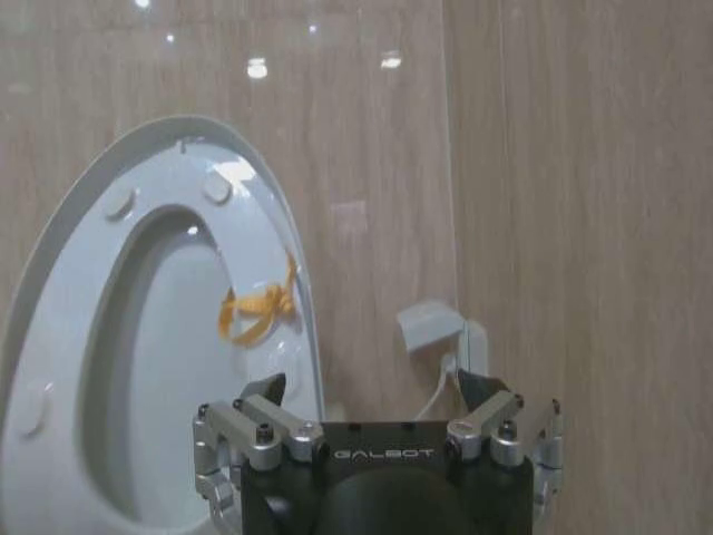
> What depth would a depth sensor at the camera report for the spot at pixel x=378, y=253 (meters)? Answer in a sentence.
The spot at pixel x=378, y=253 appears at a camera distance of 0.773 m.
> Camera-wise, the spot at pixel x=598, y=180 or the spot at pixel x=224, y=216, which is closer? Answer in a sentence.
Measured from the camera, the closer of the spot at pixel x=598, y=180 and the spot at pixel x=224, y=216 is the spot at pixel x=598, y=180.
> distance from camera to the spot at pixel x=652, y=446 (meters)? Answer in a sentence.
The spot at pixel x=652, y=446 sits 0.310 m from the camera.
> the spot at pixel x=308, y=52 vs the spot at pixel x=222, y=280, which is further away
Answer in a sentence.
Between the spot at pixel x=308, y=52 and the spot at pixel x=222, y=280, the object deeper in the scene is the spot at pixel x=308, y=52.
